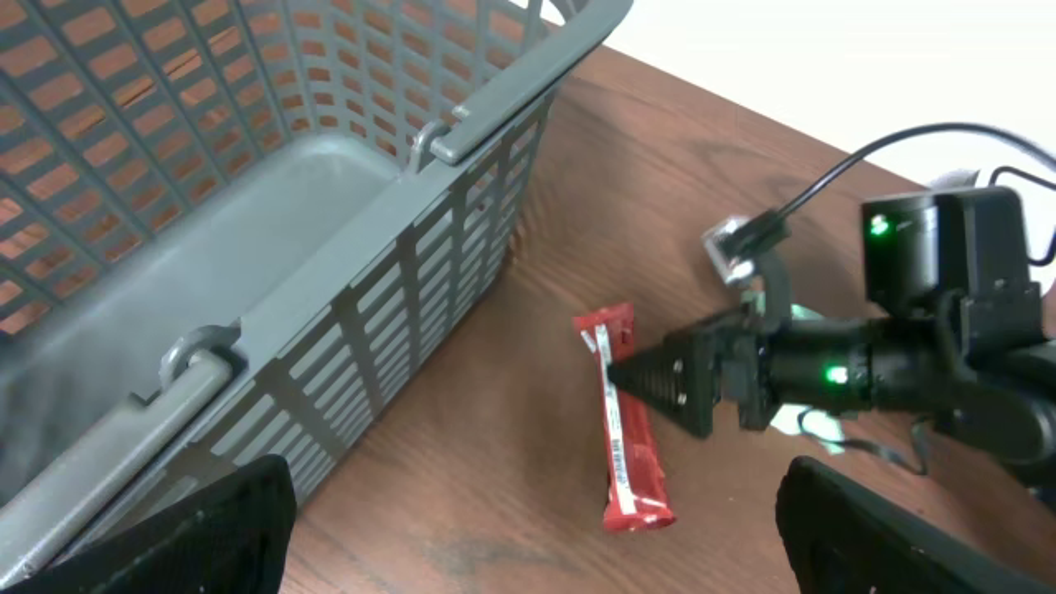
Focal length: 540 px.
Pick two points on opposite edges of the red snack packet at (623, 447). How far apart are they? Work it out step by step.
Physical size ~ 17.0 cm
Edge pixels: (596, 312), (640, 529)
Apparent size = sqrt((640 - 596)**2 + (529 - 312)**2) = 221 px
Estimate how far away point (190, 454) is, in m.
0.170
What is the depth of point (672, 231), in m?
0.528
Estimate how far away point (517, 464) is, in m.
0.407
